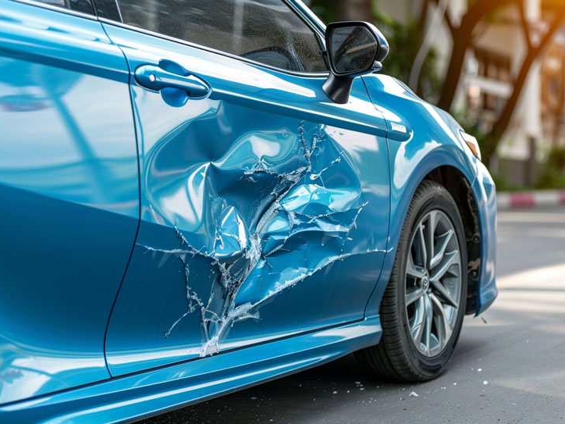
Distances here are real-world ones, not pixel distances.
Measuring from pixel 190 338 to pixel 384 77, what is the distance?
152 cm

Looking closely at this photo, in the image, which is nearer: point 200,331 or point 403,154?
point 200,331

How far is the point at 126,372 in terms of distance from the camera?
84.1 inches

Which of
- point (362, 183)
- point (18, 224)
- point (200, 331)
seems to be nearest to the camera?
point (18, 224)

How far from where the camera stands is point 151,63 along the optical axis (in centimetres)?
221

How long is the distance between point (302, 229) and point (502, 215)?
1227 centimetres

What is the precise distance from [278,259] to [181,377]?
1.60ft

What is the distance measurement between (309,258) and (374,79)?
90 centimetres

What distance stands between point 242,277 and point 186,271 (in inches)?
9.0

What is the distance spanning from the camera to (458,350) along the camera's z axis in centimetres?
405

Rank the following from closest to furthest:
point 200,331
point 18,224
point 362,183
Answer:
point 18,224 → point 200,331 → point 362,183

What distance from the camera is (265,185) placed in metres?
2.54

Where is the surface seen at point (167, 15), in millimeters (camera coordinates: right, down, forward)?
(-320, -547, 2428)

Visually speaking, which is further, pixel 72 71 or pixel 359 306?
pixel 359 306

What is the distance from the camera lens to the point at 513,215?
14.3 m

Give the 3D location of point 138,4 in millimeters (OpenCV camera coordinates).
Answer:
(-384, -554, 2326)

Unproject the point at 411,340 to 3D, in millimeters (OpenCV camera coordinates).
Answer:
(489, 485, 3298)

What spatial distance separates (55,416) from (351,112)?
1.48m

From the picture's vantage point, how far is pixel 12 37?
187cm

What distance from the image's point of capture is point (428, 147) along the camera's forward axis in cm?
336

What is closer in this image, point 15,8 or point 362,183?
point 15,8

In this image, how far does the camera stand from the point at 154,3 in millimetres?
2394

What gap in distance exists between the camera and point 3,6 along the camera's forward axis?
1.92 metres
